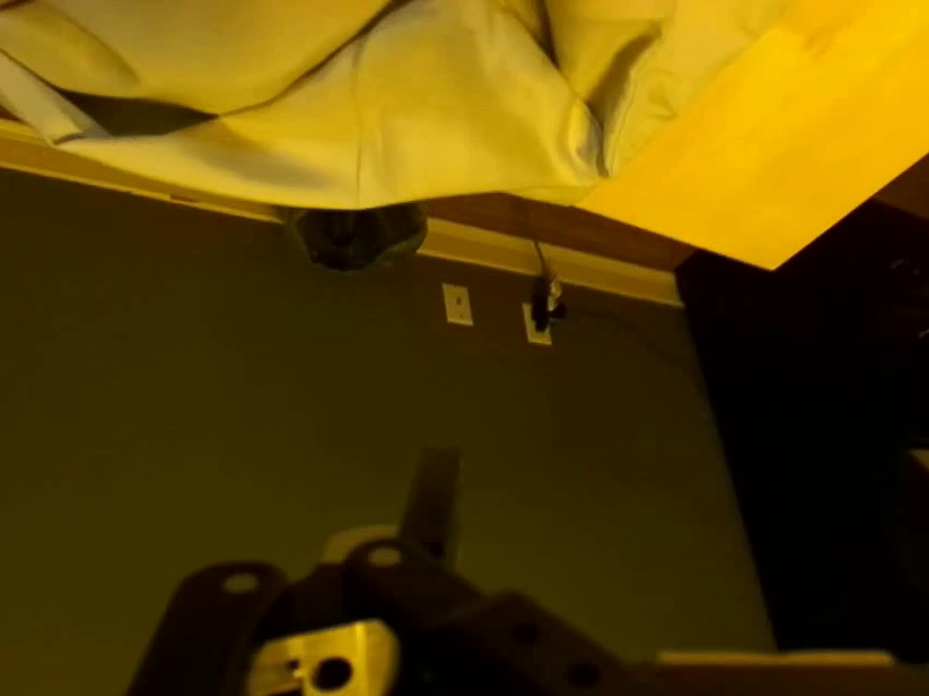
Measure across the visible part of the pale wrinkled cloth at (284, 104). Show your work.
Real size ≈ 24.9 cm
Edges: (3, 104), (684, 104)
Size in pixels = 684 - 3 = 681 px
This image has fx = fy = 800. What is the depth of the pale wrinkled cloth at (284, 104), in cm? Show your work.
Distance from the camera = focal length × real size / size in pixels = 800 × 24.9 / 681 = 29.3 cm
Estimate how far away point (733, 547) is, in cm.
196.3
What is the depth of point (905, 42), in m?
0.337
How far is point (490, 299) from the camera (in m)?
1.889
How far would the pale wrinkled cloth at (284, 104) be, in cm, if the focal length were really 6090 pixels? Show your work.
Distance from the camera = focal length × real size / size in pixels = 6090 × 24.9 / 681 = 222.7 cm
